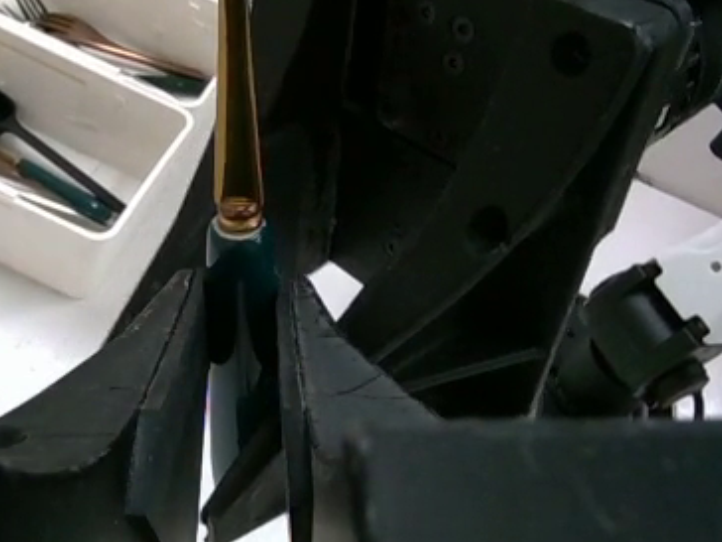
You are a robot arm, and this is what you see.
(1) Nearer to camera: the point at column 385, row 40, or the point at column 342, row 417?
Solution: Looks like the point at column 342, row 417.
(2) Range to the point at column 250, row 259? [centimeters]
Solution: Close to 13.1 cm.
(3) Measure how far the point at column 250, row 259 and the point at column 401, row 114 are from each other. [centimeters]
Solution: I'd say 6.7 cm.
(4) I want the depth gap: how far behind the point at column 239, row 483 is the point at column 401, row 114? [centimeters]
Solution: Depth difference is 3.4 cm.
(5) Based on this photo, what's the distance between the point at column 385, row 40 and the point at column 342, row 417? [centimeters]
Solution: That's roughly 11.6 cm.
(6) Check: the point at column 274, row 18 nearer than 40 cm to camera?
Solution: Yes
